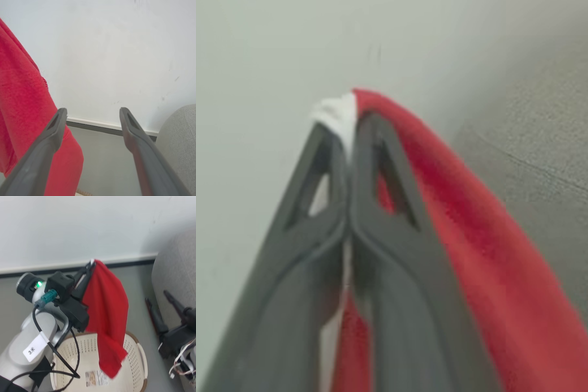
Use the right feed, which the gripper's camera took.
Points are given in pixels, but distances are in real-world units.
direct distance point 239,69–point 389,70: 18.9 cm
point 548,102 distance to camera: 55.6 cm
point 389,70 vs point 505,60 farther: Point 505,60
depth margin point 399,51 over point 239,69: 13.0 cm
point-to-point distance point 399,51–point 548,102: 19.2 cm
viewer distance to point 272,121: 59.6 cm
